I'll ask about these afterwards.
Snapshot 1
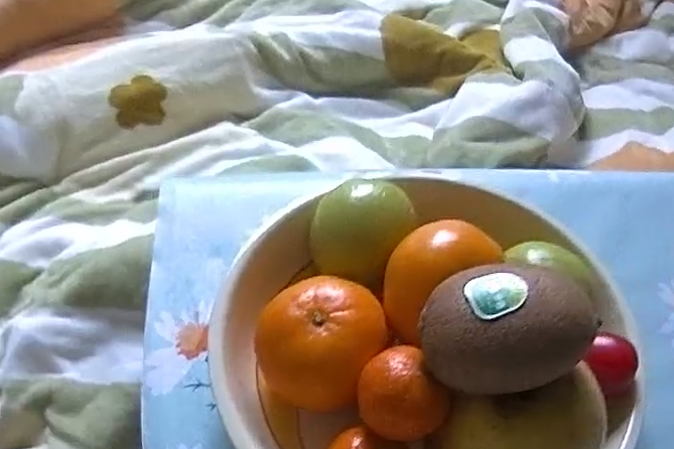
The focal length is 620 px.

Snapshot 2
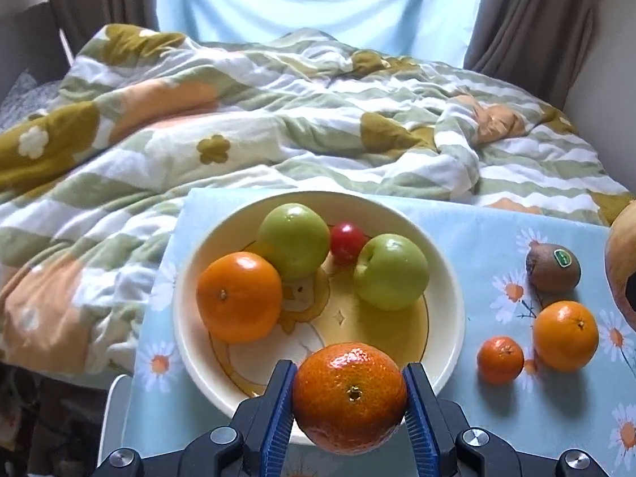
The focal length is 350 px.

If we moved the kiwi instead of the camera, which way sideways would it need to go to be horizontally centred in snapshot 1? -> left
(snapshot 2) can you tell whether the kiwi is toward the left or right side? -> right
